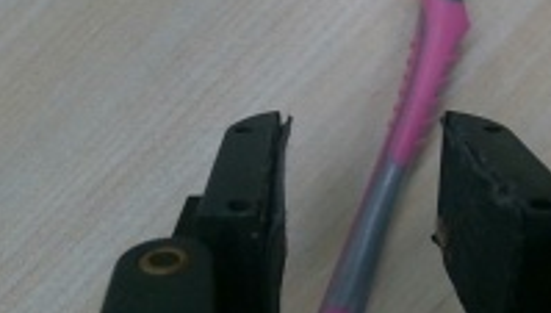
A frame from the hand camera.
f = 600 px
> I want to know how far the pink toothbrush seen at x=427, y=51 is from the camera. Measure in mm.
129 mm or so.
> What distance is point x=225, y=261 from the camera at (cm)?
7.4 cm from the camera.
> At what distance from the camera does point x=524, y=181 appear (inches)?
It's 3.0 in away.
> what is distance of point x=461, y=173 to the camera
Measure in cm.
Its depth is about 8.9 cm.
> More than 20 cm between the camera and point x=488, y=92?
No
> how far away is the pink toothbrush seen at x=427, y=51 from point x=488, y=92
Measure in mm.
They're about 17 mm apart.
